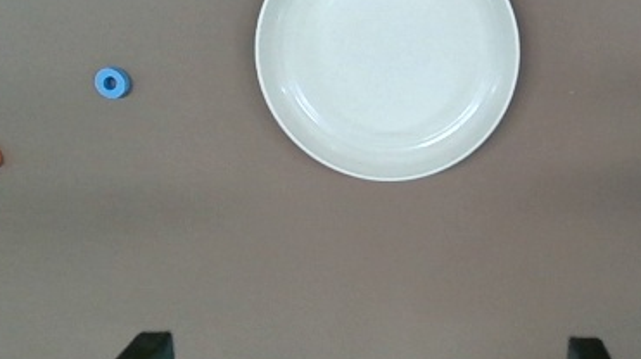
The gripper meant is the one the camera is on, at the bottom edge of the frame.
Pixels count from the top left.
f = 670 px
### How far in front of the end effector tip, along its axis, is the plate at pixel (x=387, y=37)?
[a] 0.239 meters
[b] 0.364 meters
[b] 0.364 meters

### How much up or down, in tool terms, separates the jaws' aim from the plate?
[a] 0.073 meters up
[b] 0.073 meters down
[a] 0.073 meters up

